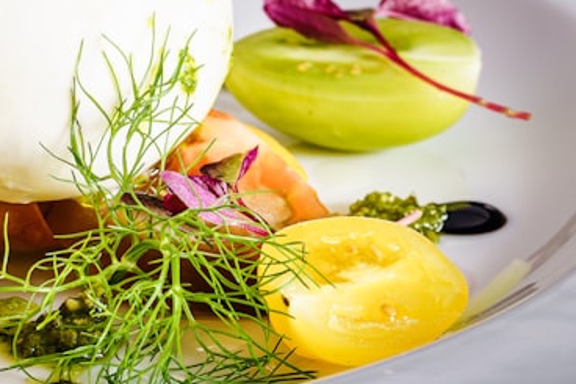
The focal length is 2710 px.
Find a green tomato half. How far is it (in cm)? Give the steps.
Location: (354, 83)
Edges: (226, 86), (476, 83)
Size in the image = √((476 - 226)² + (86 - 83)²) = 250 px
True size ≈ 4.0 cm
Depth = focal length × true size / size in the image = 2710 × 4.0 / 250 = 43.4 cm
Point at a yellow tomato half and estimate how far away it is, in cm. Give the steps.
Location: (359, 289)
Edges: (262, 279), (468, 297)
Size in the image = √((468 - 262)² + (297 - 279)²) = 207 px
True size ≈ 2.9 cm
Depth = focal length × true size / size in the image = 2710 × 2.9 / 207 = 38.0 cm
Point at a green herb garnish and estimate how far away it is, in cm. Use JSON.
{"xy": [129, 270], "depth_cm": 38.2}
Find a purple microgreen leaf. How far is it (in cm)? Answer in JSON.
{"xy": [395, 3], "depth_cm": 45.6}
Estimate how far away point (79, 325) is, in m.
0.38
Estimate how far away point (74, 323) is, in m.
0.38
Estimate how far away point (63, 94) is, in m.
0.39
